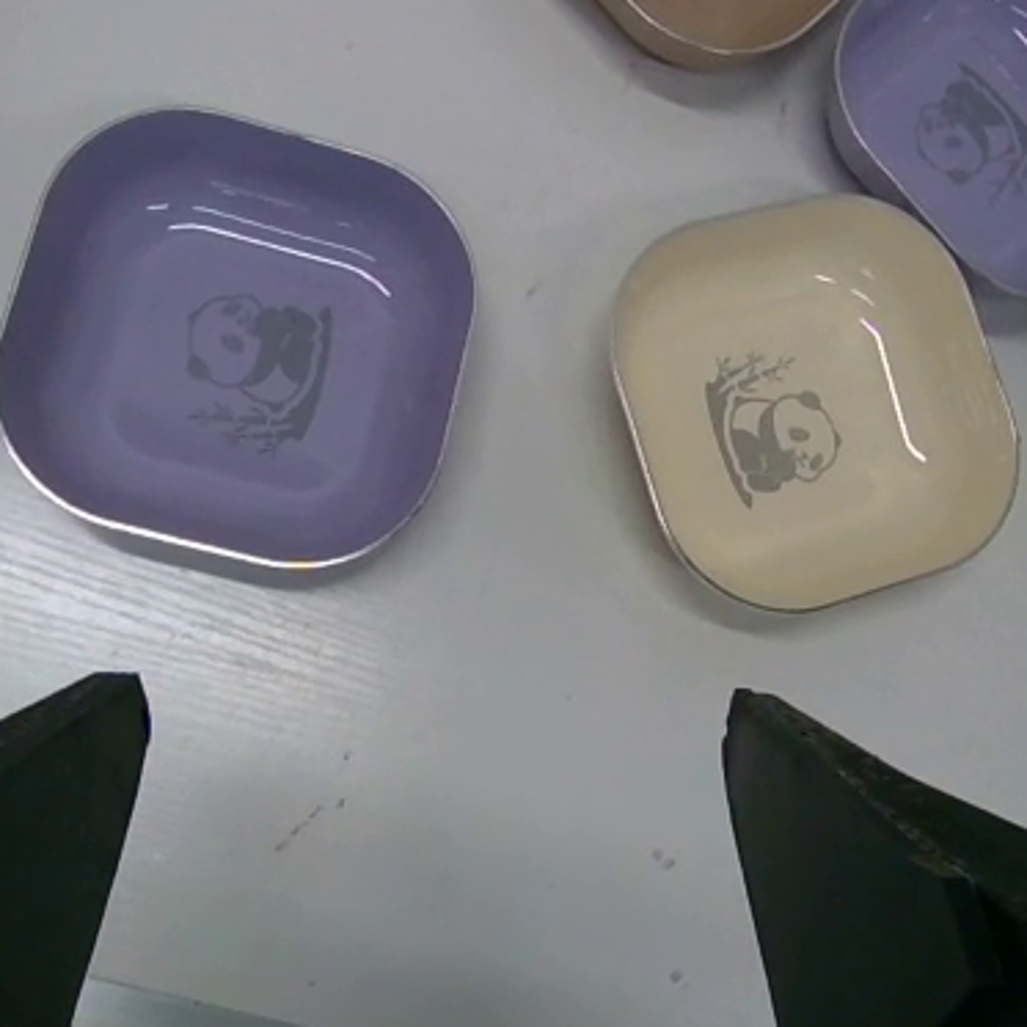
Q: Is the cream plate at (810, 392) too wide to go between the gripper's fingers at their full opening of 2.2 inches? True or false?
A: true
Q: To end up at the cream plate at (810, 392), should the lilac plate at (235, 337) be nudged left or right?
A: right
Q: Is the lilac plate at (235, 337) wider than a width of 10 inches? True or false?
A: false
